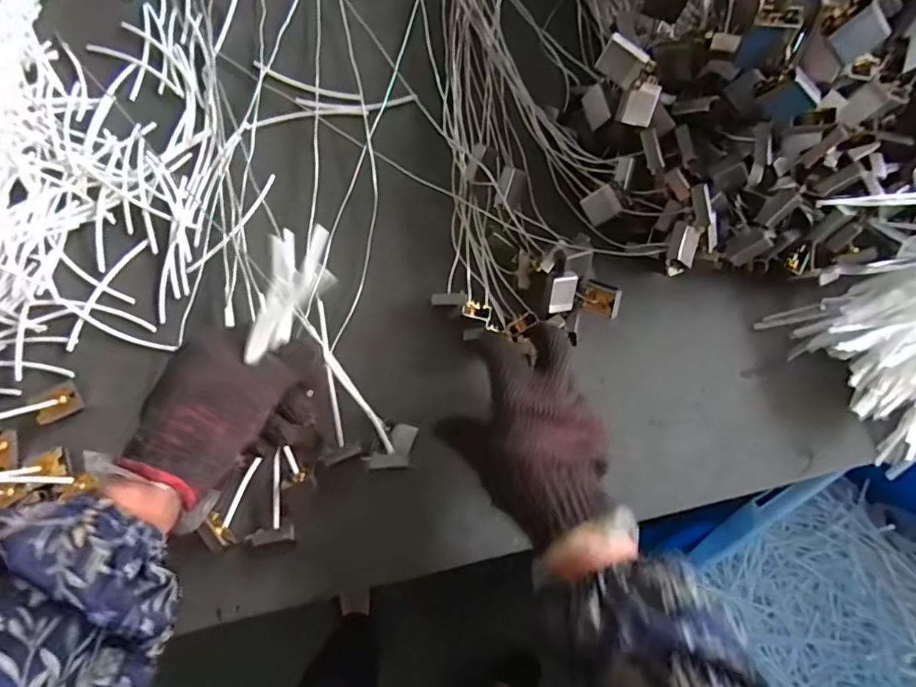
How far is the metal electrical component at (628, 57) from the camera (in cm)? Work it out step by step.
Edges: (610, 36), (653, 66)
Real size: about 3.9 cm
Apparent size = sqrt((653 - 610)^2 + (66 - 36)^2) = 52 px
Focal length: about 530 px
Depth = focal length * real size / apparent size = 530 * 3.9 / 52 = 39.8 cm
